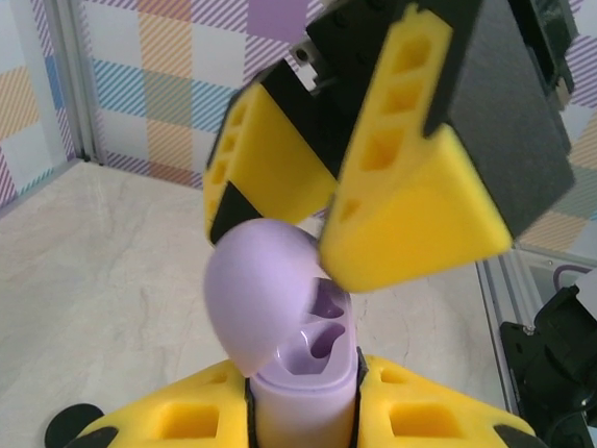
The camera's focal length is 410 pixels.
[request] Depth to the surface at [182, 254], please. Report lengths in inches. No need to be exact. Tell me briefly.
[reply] Roughly 23 inches from the viewpoint.
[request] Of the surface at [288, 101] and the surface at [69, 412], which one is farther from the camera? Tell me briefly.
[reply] The surface at [69, 412] lies farther out.
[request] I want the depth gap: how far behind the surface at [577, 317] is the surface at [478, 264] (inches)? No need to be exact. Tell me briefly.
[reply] The surface at [478, 264] is farther by 11 inches.
